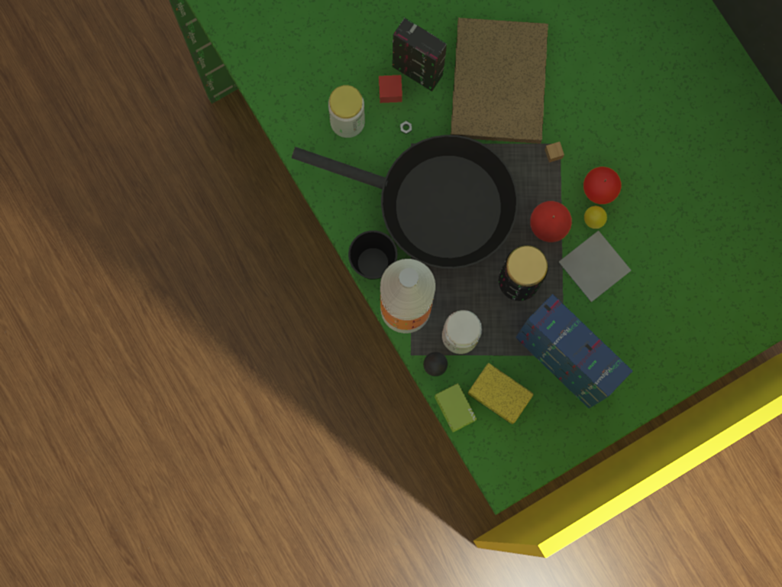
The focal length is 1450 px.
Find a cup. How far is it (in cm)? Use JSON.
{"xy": [372, 254], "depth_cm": 255.6}
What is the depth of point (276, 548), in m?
3.402
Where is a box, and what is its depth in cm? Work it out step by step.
Pixel: (573, 352)
Edges: (532, 314), (612, 391)
Apparent size = √((612 − 532)² + (391 − 314)²) = 111 px
Physical size ≈ 17.7 cm
Depth = focal length × physical size ÷ apparent size = 1450 × 17.7 ÷ 111 = 231.2 cm
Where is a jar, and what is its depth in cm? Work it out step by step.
Pixel: (461, 332)
Edges: (445, 324), (477, 340)
Apparent size = √((477 − 445)² + (340 − 324)²) = 36 px
Physical size ≈ 6.0 cm
Depth = focal length × physical size ÷ apparent size = 1450 × 6.0 ÷ 36 = 241.7 cm
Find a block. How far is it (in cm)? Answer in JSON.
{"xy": [390, 89], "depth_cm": 257.4}
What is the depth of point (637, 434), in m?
3.451
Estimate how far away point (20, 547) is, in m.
3.399
